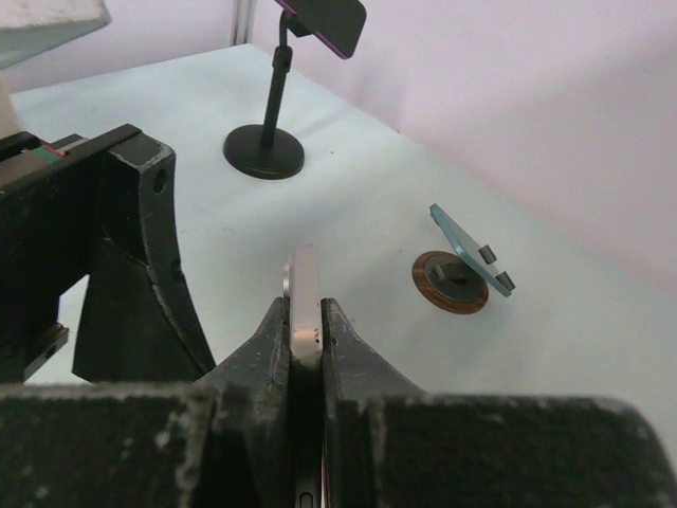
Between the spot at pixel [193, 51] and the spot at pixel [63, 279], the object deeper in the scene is the spot at pixel [193, 51].
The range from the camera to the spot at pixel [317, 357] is 0.10 meters.
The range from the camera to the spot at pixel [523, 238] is 0.66 meters.
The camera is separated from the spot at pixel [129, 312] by 0.15 meters.
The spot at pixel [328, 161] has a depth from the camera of 0.67 meters.
